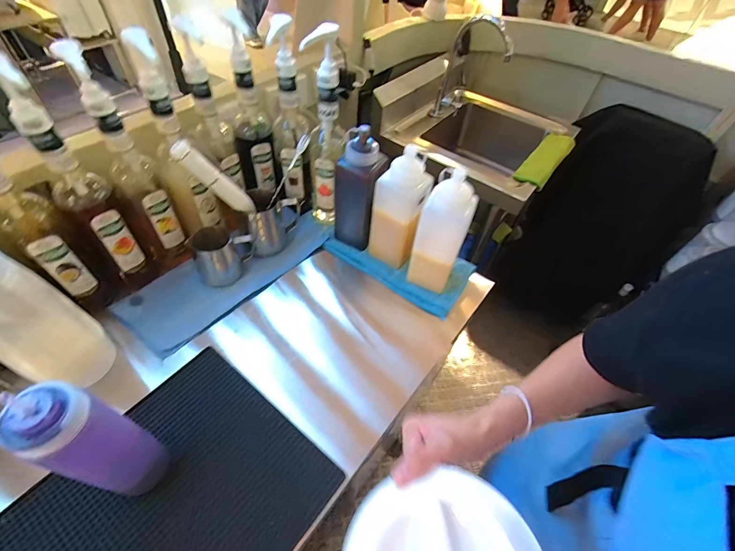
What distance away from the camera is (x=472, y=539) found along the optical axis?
0.910ft

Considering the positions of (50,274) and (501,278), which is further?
(501,278)

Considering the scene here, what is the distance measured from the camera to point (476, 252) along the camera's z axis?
1341 mm

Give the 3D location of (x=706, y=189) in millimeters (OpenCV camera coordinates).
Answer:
(1176, -298, 1202)

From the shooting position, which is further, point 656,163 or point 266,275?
point 656,163

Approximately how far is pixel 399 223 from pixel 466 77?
1.138 metres

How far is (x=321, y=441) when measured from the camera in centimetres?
120.4

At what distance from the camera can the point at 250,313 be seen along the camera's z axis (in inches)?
52.53

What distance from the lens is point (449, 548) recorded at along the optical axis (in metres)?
0.275

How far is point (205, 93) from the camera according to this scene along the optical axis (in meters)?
0.550

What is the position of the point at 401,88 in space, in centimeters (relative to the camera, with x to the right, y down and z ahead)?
(11.5, -64.2, 119.0)

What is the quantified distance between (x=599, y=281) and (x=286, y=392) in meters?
1.432

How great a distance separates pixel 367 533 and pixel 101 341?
47.6 cm

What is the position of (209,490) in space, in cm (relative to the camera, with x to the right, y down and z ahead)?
(-21.9, 29.9, 48.2)

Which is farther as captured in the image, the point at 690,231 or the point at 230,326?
the point at 690,231

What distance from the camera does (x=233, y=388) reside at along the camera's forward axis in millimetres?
530

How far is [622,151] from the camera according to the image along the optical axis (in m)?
1.095

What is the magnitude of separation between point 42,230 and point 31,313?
6.10 inches

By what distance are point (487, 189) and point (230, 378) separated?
752 mm

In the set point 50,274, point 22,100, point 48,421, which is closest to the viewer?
point 48,421

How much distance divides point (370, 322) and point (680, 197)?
47.97 inches

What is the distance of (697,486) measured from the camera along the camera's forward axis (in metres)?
0.205

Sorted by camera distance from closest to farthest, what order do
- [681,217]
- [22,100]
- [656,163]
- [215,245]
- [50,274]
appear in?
1. [22,100]
2. [50,274]
3. [215,245]
4. [656,163]
5. [681,217]
